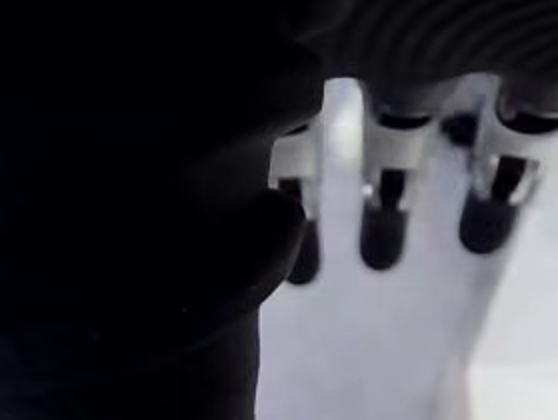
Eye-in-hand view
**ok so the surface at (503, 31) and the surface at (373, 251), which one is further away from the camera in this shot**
the surface at (373, 251)

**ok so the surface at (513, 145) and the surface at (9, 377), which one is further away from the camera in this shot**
the surface at (513, 145)

